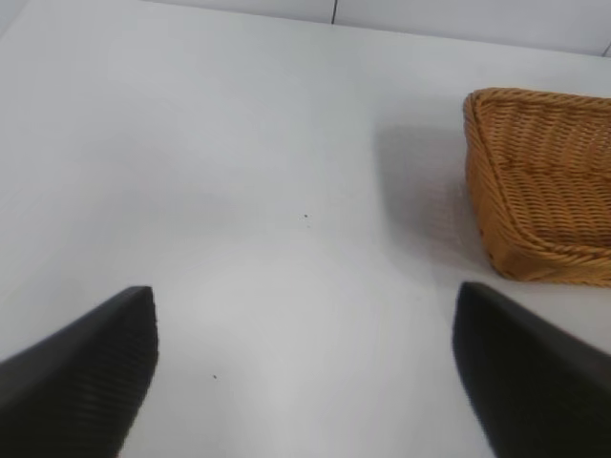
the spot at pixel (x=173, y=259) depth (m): 0.42
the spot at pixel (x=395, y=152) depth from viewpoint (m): 0.53
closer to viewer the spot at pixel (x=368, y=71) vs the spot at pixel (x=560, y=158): spot at pixel (x=560, y=158)
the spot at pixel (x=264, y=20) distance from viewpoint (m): 0.66
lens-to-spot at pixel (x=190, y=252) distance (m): 0.43
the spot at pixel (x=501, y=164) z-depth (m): 0.51
